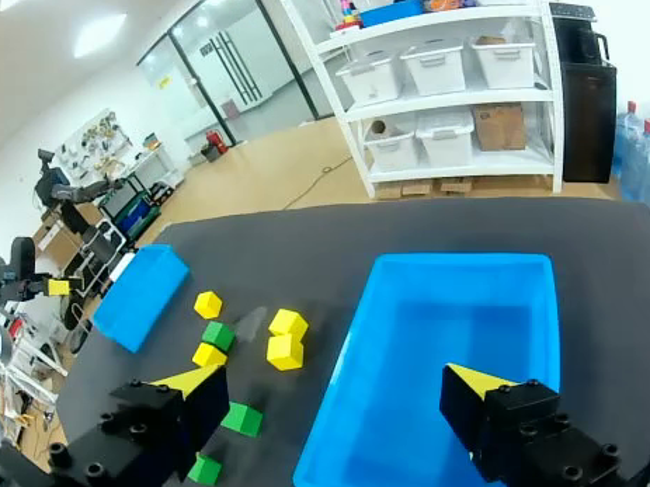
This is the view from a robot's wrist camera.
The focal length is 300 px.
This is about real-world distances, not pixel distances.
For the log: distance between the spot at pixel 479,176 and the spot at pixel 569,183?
roughly 0.546m
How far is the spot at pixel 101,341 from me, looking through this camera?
It's 0.576m away.
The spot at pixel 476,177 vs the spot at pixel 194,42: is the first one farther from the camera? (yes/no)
No
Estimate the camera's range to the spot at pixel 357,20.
The depth is 1.080m.
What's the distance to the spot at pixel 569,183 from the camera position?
Around 1.191m.
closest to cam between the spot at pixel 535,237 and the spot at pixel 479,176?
Closer: the spot at pixel 535,237
